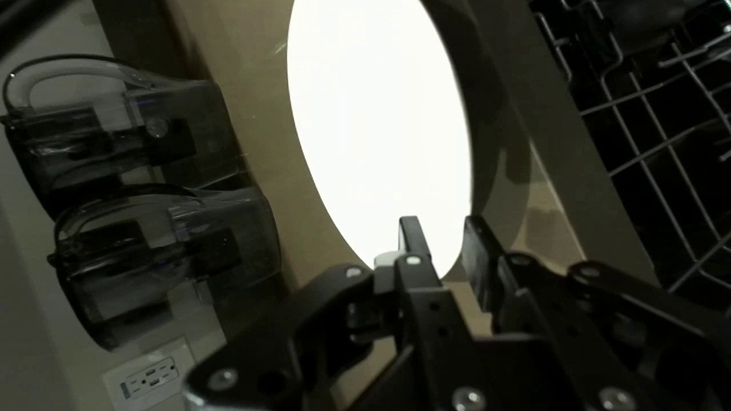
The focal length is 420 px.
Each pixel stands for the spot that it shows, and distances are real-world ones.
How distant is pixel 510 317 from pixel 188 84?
0.62m

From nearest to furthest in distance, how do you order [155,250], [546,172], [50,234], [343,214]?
[546,172] < [343,214] < [155,250] < [50,234]

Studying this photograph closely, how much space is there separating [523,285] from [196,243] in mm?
540

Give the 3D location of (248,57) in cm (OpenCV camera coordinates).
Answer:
(-13.6, -16.9, 47.5)

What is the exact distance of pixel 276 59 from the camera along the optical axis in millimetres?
408

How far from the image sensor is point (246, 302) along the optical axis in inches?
28.37

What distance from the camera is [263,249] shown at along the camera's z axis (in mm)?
614

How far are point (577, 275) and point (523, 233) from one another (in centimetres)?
9.2

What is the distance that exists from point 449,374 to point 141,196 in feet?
1.74

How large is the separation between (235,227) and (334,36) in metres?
0.39

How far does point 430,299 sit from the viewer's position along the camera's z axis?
0.330 ft

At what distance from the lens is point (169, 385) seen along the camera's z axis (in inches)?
25.95

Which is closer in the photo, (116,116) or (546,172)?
(546,172)

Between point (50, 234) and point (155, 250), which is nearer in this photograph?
point (155, 250)

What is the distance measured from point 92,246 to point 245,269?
0.631 feet

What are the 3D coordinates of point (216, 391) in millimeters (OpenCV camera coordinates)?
(-29, 35, 79)

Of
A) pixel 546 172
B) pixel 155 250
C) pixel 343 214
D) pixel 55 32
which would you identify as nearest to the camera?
pixel 546 172

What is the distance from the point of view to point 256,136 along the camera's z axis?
548 millimetres

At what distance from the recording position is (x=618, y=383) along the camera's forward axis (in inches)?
2.85

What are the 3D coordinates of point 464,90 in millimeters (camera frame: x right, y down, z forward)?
(49, -59, 212)

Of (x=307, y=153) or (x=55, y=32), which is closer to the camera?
(x=307, y=153)

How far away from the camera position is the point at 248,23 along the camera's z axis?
43.9 centimetres

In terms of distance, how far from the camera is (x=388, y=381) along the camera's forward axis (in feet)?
0.28
